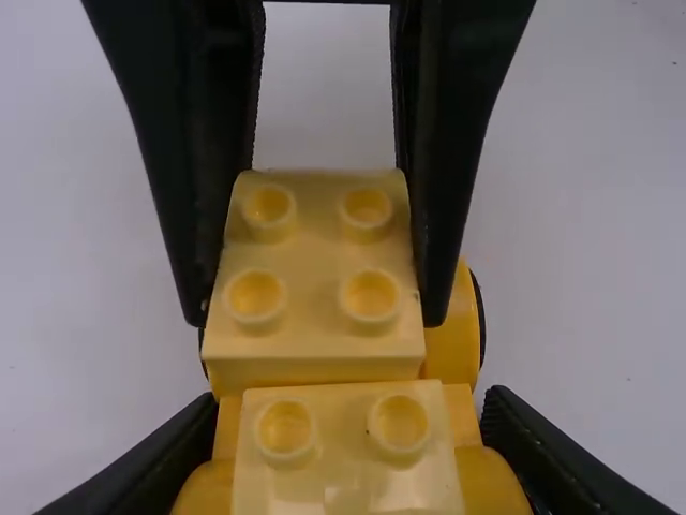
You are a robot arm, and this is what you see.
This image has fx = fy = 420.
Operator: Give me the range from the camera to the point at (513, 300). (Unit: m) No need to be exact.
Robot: 0.12 meters.
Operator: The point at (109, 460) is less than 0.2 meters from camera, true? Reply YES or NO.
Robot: YES.
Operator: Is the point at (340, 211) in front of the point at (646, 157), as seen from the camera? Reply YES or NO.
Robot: YES.
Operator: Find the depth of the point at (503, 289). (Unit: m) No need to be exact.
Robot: 0.13 meters.
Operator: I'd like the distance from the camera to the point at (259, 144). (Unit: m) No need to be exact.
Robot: 0.17 meters.
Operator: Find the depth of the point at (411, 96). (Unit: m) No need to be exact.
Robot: 0.09 meters.
